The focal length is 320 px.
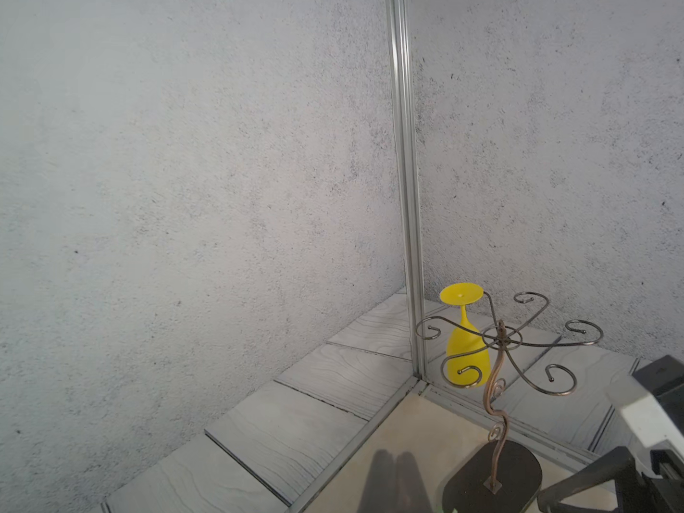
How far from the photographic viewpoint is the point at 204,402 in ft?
1.610

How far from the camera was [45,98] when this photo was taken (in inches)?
13.44

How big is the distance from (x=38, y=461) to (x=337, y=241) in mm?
458

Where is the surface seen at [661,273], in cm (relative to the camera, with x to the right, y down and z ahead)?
(49.8, 2.3, 44.0)

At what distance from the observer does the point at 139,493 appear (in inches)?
17.39

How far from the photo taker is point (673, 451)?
0.533 ft

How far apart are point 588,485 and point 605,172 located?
43.7 cm

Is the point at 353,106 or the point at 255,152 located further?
the point at 353,106

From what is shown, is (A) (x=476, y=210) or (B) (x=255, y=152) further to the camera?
(A) (x=476, y=210)

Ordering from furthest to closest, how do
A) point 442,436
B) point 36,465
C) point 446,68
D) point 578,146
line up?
point 442,436, point 446,68, point 578,146, point 36,465

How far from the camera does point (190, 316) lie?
457 mm

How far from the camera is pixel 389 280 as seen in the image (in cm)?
75.1

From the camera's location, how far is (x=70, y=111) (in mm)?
353

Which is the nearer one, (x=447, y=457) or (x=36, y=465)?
(x=36, y=465)

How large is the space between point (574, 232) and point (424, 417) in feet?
1.601

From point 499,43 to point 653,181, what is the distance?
307 mm

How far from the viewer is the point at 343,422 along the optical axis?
0.692 m

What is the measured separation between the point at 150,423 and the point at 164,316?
13.5 cm

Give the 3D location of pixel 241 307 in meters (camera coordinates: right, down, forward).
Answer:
(-0.147, 0.075, 0.506)

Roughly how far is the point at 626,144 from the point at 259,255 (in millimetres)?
564

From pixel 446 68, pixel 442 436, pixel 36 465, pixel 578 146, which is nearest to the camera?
pixel 36 465

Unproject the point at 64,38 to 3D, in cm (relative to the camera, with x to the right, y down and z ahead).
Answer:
(-24.8, -18.4, 34.4)

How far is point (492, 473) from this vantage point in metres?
0.523
